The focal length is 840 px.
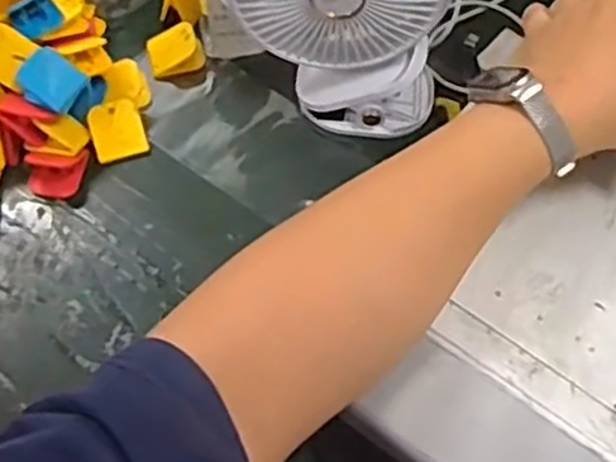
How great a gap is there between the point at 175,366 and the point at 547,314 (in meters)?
0.19

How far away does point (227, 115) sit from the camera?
71.5cm

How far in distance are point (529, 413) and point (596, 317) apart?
0.213ft

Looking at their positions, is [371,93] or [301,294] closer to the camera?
[301,294]

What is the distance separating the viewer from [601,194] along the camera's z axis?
1.510 feet

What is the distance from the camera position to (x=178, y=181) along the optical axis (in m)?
0.64

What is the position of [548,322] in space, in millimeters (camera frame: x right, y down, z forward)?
(122, 46, 422)

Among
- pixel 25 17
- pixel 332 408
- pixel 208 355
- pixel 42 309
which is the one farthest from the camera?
pixel 25 17

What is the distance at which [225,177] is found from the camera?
0.74 m

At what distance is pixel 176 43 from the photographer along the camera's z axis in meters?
0.70

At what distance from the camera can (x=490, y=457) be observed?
40.2cm

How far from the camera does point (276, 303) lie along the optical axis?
37.0 cm

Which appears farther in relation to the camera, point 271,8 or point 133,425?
point 271,8

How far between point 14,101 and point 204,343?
13.56 inches

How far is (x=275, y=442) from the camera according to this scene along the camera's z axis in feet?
1.26

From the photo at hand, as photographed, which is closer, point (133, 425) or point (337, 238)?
point (133, 425)

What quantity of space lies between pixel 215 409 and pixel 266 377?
3.1 cm

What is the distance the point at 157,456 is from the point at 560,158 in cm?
23.4

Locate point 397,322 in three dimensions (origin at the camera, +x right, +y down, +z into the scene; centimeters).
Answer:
(4.2, 4.3, 39.4)

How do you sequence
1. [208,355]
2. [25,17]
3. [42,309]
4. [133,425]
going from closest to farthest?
[133,425] → [208,355] → [42,309] → [25,17]

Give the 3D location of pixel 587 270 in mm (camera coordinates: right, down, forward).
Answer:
(148, 21, 436)

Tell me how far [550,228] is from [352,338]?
0.14 metres

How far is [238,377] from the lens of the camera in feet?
1.19
